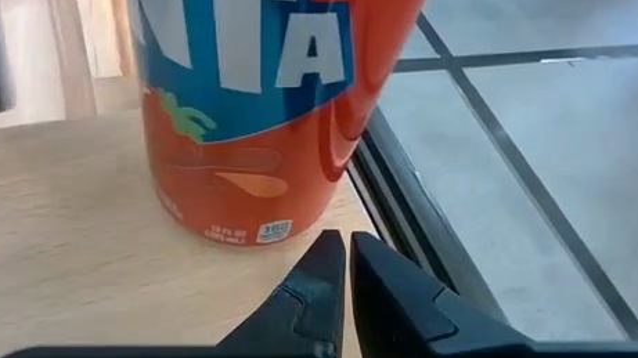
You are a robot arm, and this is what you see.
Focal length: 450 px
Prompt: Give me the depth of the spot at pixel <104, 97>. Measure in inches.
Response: 14.0 inches.

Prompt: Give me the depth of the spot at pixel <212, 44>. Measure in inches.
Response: 3.2 inches.

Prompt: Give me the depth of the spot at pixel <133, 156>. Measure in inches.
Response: 6.4 inches.

